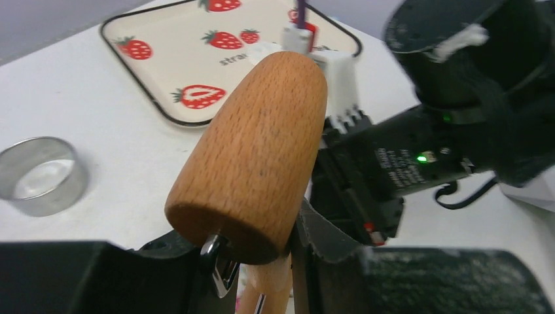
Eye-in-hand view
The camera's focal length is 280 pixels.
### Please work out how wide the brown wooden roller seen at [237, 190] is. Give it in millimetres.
I'd put it at 32 mm.

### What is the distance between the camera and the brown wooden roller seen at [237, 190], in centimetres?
Roughly 6.7 cm.

